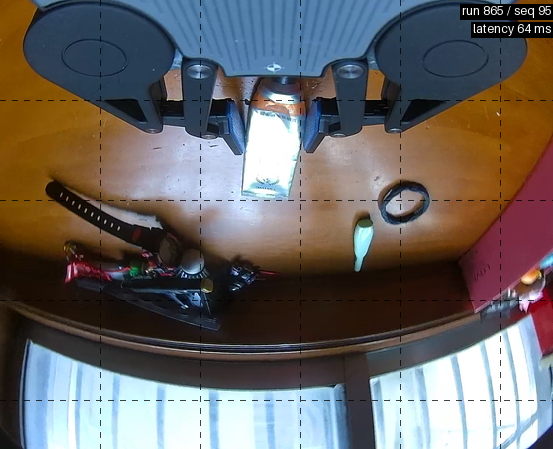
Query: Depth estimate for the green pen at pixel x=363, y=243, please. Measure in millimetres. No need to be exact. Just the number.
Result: 258
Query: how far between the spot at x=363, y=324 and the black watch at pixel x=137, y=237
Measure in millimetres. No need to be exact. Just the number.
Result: 290
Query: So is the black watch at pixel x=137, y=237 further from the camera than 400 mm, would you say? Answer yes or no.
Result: No.
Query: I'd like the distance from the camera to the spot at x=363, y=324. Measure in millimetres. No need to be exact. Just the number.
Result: 301
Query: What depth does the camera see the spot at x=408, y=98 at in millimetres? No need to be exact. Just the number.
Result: 63
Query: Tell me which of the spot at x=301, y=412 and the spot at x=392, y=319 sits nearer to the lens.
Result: spot at x=392, y=319
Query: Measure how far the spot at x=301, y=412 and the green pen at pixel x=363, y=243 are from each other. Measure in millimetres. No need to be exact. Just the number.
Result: 411
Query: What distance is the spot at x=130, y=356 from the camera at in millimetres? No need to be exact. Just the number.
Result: 338
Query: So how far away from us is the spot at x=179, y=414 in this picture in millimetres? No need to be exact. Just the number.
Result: 387
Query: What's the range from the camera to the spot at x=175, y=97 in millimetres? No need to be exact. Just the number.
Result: 132
